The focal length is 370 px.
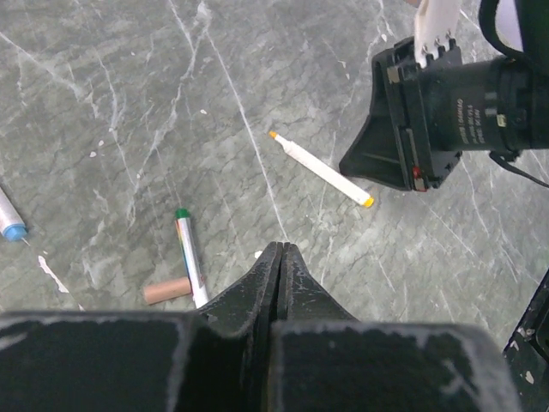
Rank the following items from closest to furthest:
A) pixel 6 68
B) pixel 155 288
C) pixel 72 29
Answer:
pixel 155 288, pixel 6 68, pixel 72 29

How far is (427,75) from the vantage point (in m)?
0.223

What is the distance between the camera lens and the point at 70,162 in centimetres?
27.7

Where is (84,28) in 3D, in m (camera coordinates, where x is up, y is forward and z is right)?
(0.145, 0.312, -0.155)

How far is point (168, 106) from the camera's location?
1.028 ft

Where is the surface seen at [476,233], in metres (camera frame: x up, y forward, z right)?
(-0.029, 0.371, 0.211)

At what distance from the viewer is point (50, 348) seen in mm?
34

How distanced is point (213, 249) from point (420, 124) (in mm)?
173

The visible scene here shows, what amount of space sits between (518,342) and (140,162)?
38.3cm

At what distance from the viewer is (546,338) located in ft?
1.133

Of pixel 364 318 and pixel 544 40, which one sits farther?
pixel 364 318

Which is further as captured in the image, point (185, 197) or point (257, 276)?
point (185, 197)

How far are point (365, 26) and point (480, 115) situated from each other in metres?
0.258

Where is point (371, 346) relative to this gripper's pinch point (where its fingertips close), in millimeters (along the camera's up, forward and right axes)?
(6, -117, 4)

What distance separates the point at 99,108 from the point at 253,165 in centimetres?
12.7

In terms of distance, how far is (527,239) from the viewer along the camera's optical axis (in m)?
0.390

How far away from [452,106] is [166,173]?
210mm

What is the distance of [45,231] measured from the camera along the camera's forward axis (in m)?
0.258

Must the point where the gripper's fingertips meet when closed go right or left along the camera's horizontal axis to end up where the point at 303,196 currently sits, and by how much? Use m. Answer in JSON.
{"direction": "right", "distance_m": 0.022}

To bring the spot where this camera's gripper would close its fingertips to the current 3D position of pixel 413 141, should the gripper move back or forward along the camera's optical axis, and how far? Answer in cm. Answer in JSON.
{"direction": "forward", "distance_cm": 9.0}

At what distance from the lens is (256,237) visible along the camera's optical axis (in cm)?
30.0

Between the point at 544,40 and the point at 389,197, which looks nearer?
the point at 544,40

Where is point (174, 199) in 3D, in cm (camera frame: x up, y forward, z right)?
(0.5, 29.0, -7.6)

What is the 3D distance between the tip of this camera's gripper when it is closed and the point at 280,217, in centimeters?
16.3

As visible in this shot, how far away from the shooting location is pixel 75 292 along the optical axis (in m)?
0.251

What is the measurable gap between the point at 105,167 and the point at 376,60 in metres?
0.207

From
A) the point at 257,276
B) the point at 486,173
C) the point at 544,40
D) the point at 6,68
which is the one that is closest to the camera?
the point at 257,276
